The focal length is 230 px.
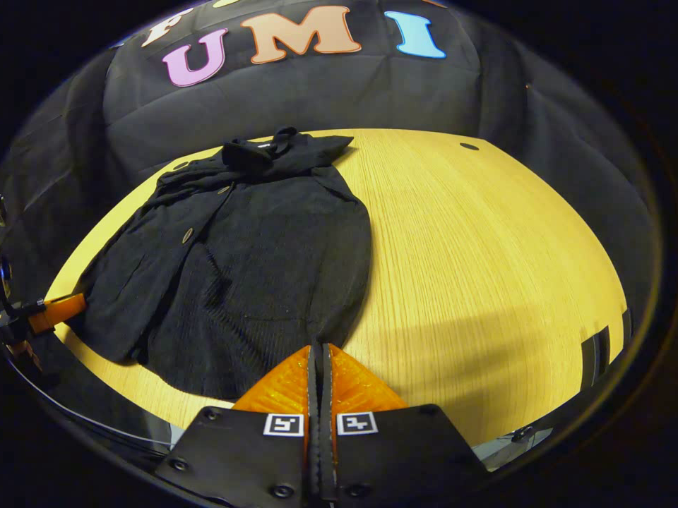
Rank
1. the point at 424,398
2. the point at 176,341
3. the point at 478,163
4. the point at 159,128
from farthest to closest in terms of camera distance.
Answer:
the point at 159,128 → the point at 478,163 → the point at 176,341 → the point at 424,398

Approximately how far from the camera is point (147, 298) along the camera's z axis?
0.169 m

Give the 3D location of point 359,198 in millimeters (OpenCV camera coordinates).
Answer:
(28, -82, 294)

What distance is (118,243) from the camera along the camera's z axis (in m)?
0.240

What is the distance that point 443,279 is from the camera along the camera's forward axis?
18.8 centimetres

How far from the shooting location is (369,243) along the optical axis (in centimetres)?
21.2

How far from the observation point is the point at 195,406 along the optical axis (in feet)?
0.355

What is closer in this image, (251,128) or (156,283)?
(156,283)

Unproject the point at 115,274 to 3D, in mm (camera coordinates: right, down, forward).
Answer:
(-288, 21, 196)

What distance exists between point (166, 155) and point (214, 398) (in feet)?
3.439

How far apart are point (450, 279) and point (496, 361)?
9.0cm

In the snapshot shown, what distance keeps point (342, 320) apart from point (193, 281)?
5.57 inches

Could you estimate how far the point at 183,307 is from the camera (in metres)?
0.165

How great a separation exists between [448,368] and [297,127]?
828 mm

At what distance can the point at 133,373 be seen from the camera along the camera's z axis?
0.119 metres

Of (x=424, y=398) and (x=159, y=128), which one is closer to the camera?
(x=424, y=398)

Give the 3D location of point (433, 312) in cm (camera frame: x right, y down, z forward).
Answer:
(7.4, 4.8, 16.4)

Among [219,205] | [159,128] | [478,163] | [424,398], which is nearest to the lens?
[424,398]

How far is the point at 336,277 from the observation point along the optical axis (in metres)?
0.190

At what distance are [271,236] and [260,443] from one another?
0.214m

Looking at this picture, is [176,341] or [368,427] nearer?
[368,427]

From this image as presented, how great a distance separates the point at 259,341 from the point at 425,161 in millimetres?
436

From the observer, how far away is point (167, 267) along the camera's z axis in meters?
0.196
